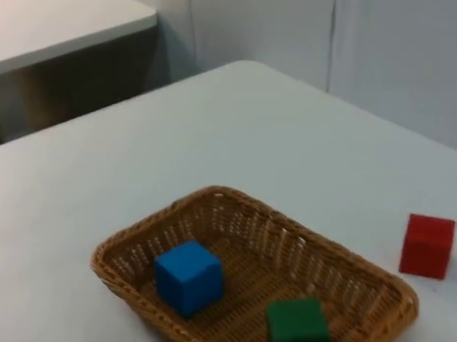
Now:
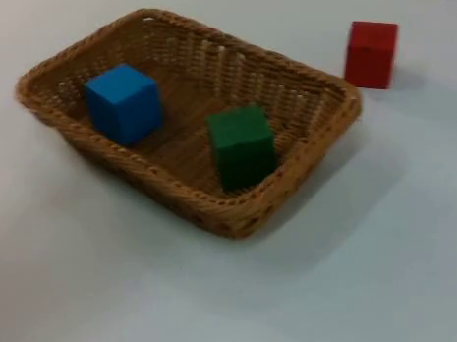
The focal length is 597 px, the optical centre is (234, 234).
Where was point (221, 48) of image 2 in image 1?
[284, 231]
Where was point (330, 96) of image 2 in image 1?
[387, 294]
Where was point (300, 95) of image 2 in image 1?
[357, 286]
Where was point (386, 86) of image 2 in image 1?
[442, 278]
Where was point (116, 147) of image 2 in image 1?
[178, 329]
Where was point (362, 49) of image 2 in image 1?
[419, 243]
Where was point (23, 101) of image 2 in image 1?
[97, 271]
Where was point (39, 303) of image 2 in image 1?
out of view
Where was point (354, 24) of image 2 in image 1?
[411, 216]
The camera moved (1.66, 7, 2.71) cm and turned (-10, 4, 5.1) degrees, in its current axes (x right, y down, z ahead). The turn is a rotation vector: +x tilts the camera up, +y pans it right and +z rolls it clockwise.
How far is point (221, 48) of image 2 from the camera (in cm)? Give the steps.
Match in image 1: (284, 231)
Lens distortion: small
With the camera's turn undone = (284, 231) rotated by (10, -4, -5.1) degrees = (237, 123)
Disparity in y = 123 − 48 = 75 px
Pixels from centre = 123 − 234 = -111 px
Depth = (focal length × move down − pixels from centre × move ahead) / disparity = (597 × 7 − (-111) × 2.71) / 75 = (4179 − (-300.81)) / 75 = 4479.81 / 75 = 59.7 cm
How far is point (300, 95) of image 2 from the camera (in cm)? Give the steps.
Match in image 1: (357, 286)
Lens distortion: small
With the camera's turn undone = (357, 286) rotated by (10, -4, -5.1) degrees = (314, 172)
Disparity in y = 172 − 95 = 77 px
Pixels from centre = 172 − 234 = -62 px
Depth = (focal length × move down − pixels from centre × move ahead) / disparity = (597 × 7 − (-62) × 2.71) / 77 = (4179 − (-168.02)) / 77 = 4347.02 / 77 = 56.5 cm
